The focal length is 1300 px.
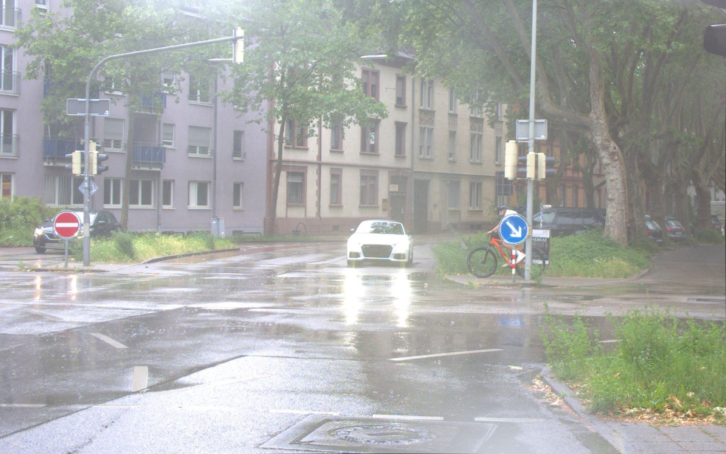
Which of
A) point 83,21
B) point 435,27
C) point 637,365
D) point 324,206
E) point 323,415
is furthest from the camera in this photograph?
point 324,206

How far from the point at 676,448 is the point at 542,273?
1904cm

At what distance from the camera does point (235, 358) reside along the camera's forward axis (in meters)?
12.2

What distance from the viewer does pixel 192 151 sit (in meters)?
66.6

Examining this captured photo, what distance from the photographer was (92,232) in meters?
29.9

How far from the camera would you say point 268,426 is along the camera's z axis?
8691mm

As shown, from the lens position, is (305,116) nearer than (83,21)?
No

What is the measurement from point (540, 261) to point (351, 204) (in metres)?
50.1

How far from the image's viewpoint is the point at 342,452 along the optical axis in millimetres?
7905

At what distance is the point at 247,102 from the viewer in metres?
70.5

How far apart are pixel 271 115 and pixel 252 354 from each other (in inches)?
2376

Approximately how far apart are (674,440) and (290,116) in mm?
61687

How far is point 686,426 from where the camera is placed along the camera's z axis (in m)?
9.09

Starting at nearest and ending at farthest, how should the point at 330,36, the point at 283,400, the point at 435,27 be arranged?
the point at 283,400
the point at 435,27
the point at 330,36

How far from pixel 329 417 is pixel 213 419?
0.82 metres

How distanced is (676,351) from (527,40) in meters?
31.5

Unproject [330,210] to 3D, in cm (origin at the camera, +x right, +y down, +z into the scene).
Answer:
(-180, -71, 7759)

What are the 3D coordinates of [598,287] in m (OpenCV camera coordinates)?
(5.01, 1.37, 27.34)

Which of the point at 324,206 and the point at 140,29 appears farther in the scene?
the point at 324,206

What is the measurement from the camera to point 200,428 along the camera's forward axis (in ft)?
28.1

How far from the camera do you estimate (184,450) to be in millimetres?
7876

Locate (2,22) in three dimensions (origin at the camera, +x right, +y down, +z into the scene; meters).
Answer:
(-15.35, -8.52, 55.63)

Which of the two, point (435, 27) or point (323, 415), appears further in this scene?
point (435, 27)
